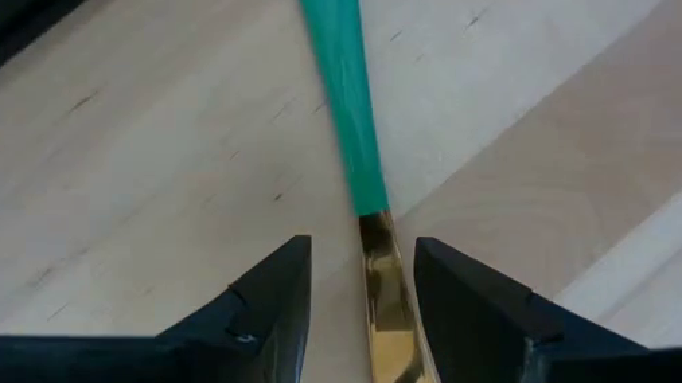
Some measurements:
Question: distance from camera to the spot at (390, 152)? Use centimeters.
Answer: Close to 12.0 centimeters.

Question: distance from camera to the spot at (100, 24)? Use centimeters.
Answer: The camera is 10.8 centimeters from the spot at (100, 24).

Question: Report the depth value at the spot at (301, 187). Use centimeters.
Answer: Its depth is about 11.7 centimeters.

Question: What's the range from the camera to the spot at (603, 31)? Use centimeters.
Answer: About 12.7 centimeters from the camera.

Question: What depth does the camera see the spot at (592, 324) at? Use centimeters.
Answer: That's 6.5 centimeters.

Question: what is distance between the spot at (592, 324) and the spot at (301, 187)
Use centimeters.
Answer: Roughly 7.3 centimeters.

Question: What is the Euclidean distance between the spot at (603, 31) and the spot at (100, 24)? Use centimeters.
Answer: I get 13.8 centimeters.

Question: How much distance separates the camera from the spot at (443, 55)? Use centimeters.
Answer: I'd estimate 12.1 centimeters.

